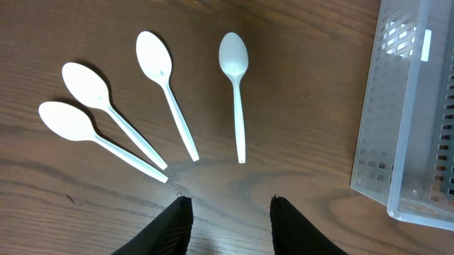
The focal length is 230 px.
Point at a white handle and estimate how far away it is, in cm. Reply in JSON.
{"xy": [136, 137], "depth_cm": 28.4}
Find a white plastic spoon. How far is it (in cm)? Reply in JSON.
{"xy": [87, 87], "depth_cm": 27.8}
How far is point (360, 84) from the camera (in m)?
0.309
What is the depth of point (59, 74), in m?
0.283
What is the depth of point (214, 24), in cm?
29.9
